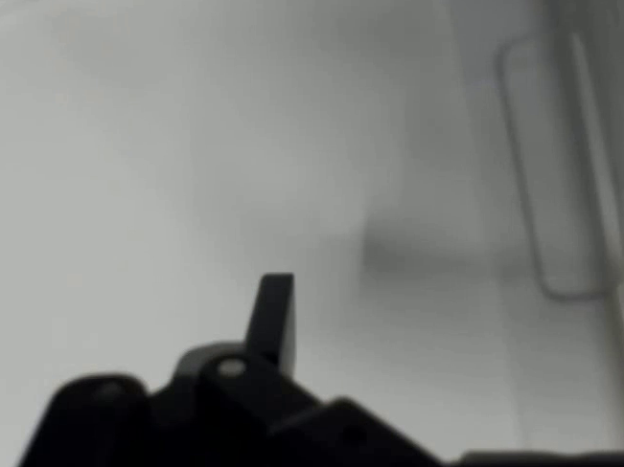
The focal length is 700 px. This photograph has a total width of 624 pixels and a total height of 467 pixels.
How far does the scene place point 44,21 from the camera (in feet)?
0.645

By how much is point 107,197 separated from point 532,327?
0.387 ft

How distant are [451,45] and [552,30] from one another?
0.84 inches

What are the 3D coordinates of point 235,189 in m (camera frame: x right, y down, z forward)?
(-0.019, -0.011, 0.181)

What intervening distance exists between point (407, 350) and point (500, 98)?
6.3 cm

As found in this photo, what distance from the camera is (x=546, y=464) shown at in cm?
9.4

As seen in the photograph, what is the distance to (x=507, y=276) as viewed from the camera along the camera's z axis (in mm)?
156

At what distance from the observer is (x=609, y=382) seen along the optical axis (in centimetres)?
15.2

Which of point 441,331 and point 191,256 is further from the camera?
point 191,256

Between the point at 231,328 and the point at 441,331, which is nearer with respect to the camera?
the point at 441,331

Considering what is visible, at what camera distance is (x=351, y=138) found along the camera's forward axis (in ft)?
0.543

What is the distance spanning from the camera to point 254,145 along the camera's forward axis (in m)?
0.176

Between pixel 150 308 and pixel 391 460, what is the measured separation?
0.404 ft

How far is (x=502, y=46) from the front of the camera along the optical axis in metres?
0.148

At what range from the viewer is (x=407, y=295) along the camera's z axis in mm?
167

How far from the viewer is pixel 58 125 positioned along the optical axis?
0.201m

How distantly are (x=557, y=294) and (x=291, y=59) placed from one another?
0.270 feet

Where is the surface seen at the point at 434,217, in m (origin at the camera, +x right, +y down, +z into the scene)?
(0.028, -0.004, 0.161)

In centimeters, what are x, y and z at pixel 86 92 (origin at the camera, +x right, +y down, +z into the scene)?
(-6.1, -3.9, 19.5)

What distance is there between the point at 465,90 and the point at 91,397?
3.87 inches

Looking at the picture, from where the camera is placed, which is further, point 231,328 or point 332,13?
point 231,328
